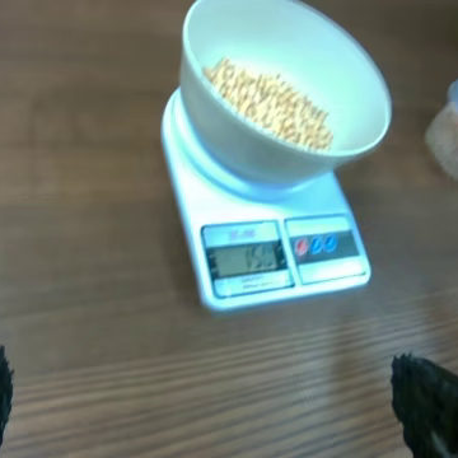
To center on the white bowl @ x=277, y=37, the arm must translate right.
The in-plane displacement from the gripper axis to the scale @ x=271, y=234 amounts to 1.8 inches right and 2.9 inches down.
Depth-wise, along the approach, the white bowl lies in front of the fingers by 12.9 inches.
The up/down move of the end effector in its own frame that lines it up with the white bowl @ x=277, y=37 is 2.6 inches up.
